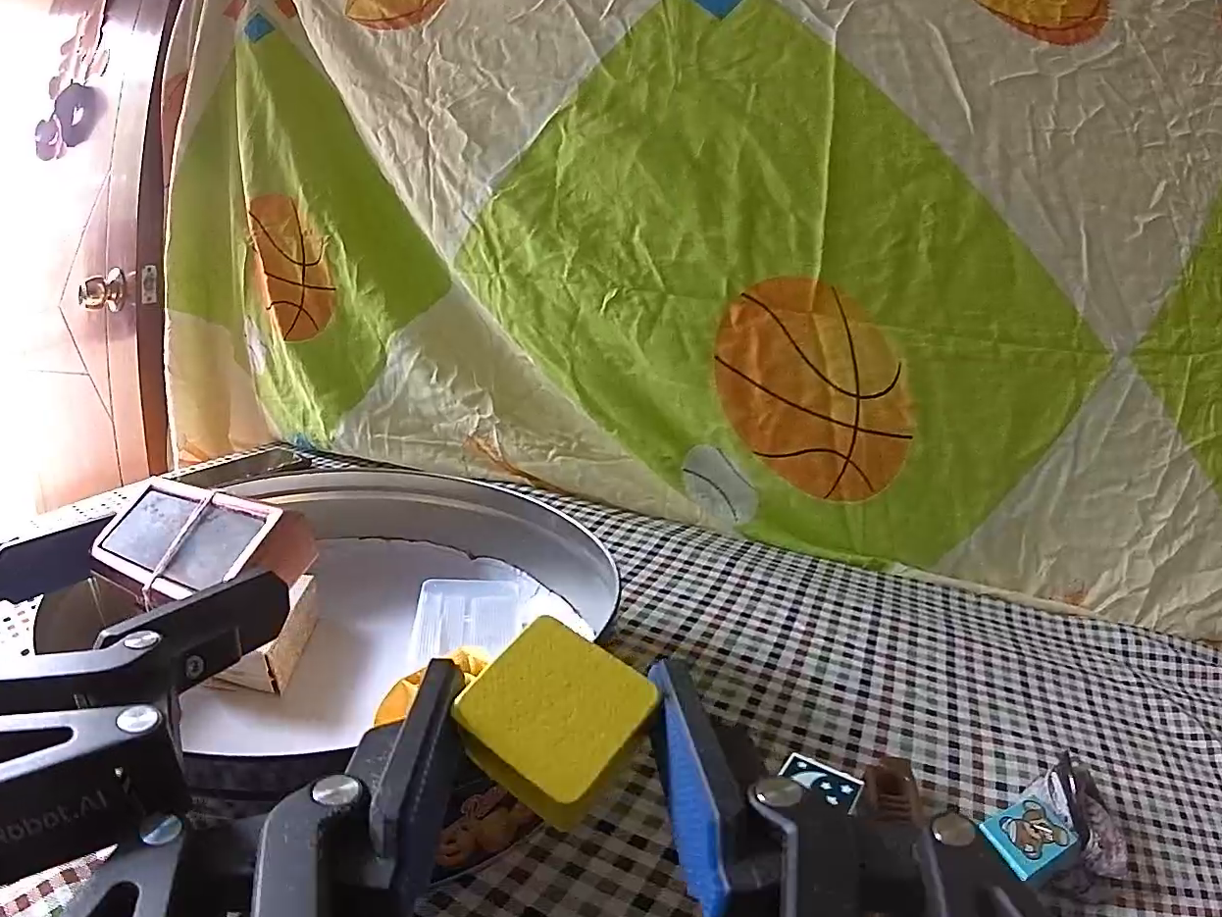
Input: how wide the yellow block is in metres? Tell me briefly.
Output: My estimate is 0.031 metres.
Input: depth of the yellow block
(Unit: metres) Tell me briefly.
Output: That's 0.102 metres.
